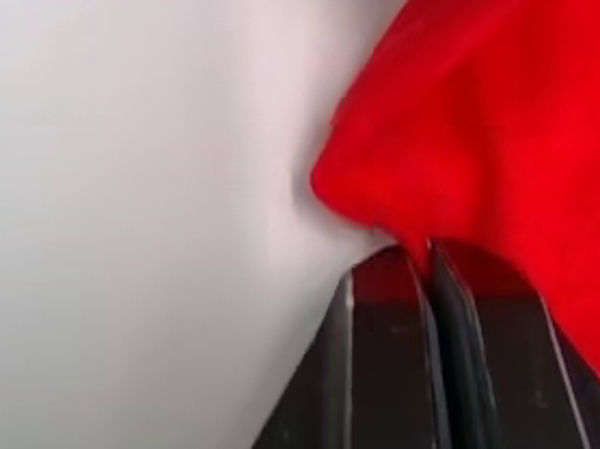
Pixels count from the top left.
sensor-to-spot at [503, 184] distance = 0.098 m
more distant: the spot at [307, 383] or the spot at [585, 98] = the spot at [585, 98]
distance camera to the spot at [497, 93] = 0.101 m
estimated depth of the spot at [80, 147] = 0.103 m
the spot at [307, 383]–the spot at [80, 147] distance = 0.048 m
